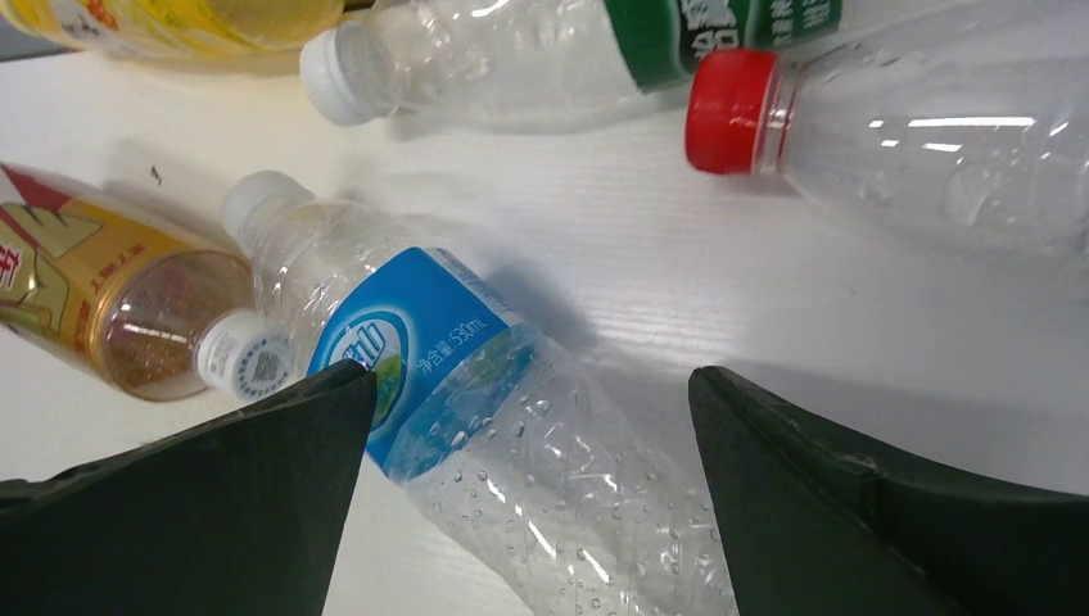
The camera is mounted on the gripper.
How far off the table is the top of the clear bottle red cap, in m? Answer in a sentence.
It reaches 0.044 meters.
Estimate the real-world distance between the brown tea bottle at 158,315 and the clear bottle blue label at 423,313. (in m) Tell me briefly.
About 0.114 meters.
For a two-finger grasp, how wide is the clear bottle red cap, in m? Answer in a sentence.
I'd put it at 0.017 meters.
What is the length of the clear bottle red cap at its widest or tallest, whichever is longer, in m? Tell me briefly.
Best guess, 0.031 meters.
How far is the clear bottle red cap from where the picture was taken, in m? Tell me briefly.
Roughly 0.137 meters.
